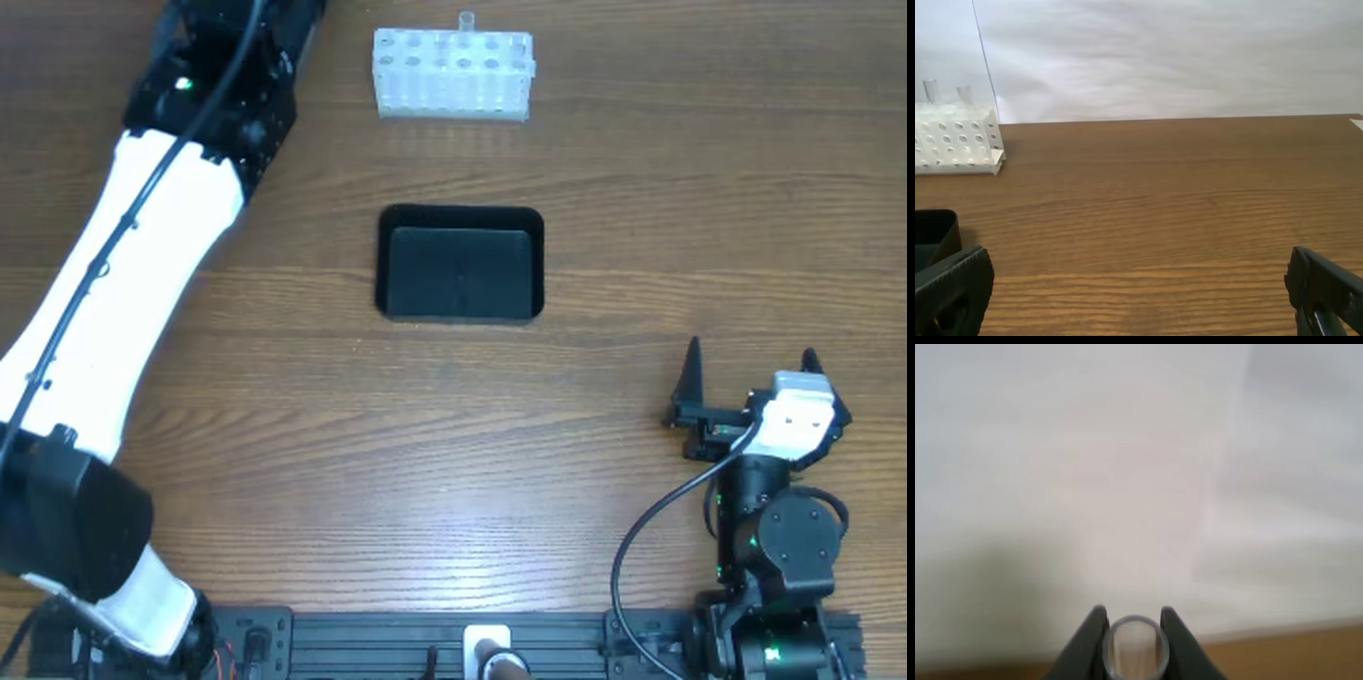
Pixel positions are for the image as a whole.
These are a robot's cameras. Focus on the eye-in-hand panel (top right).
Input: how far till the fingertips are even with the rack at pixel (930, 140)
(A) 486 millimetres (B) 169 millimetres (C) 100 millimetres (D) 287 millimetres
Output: D
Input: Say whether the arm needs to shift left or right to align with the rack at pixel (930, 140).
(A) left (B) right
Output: A
